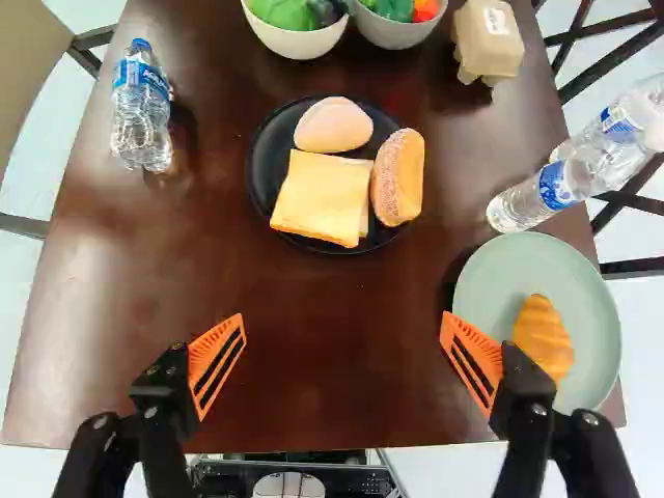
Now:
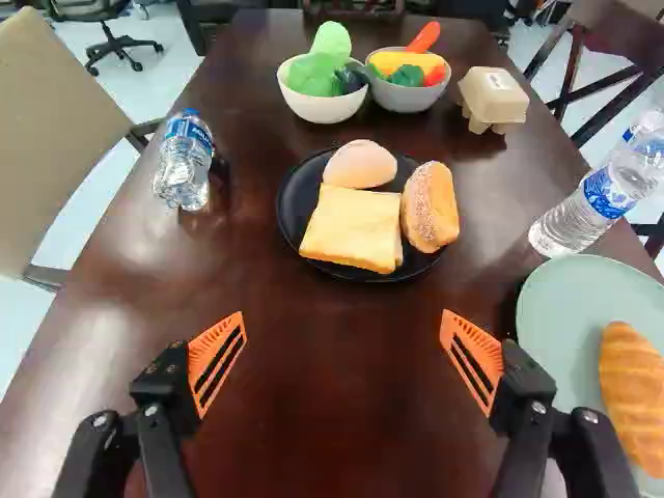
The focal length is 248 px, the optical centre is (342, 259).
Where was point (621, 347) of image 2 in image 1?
[533, 316]
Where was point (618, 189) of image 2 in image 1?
[566, 186]
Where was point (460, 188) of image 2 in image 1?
[435, 148]
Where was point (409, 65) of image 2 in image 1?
out of view
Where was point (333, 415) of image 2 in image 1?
[299, 361]
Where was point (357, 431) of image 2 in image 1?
[317, 371]
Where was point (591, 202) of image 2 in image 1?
[542, 193]
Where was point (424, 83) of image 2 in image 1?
[414, 17]
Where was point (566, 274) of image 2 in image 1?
[509, 249]
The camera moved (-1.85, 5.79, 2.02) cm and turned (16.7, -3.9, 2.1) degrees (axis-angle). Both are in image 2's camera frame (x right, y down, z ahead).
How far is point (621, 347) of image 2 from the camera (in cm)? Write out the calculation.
Match in image 1: (533, 316)
Lens distortion: too large to triangulate
Depth ≈ 24.9 cm
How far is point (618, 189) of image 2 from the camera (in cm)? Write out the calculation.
Match in image 1: (566, 186)
Lens distortion: too large to triangulate
Depth ≈ 24.0 cm
